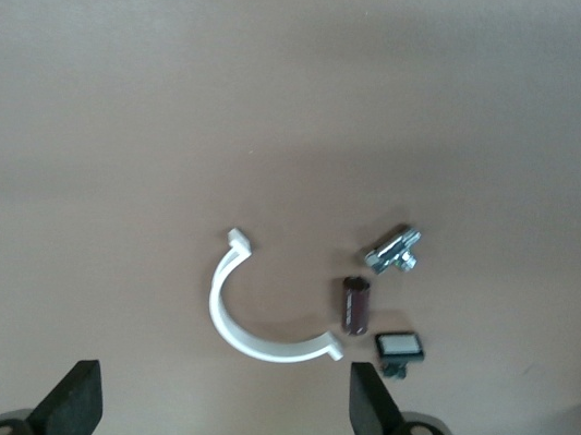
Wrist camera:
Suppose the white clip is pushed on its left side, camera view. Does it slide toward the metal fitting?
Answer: Yes
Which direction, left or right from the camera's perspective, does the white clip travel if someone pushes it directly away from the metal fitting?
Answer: Left
